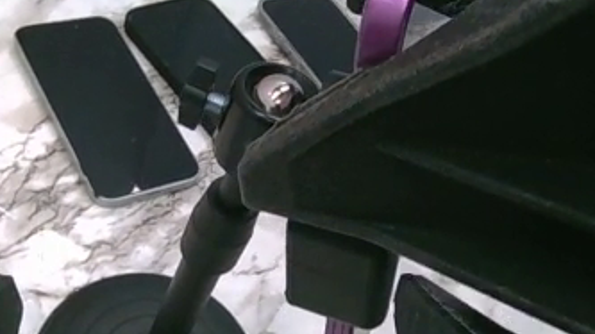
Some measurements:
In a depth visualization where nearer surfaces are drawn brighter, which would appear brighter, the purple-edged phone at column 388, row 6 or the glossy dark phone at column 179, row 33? the purple-edged phone
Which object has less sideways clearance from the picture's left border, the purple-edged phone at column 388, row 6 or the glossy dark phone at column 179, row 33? the glossy dark phone
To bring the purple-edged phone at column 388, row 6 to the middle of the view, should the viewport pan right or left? right
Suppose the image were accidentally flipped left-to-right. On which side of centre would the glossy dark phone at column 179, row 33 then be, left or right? right
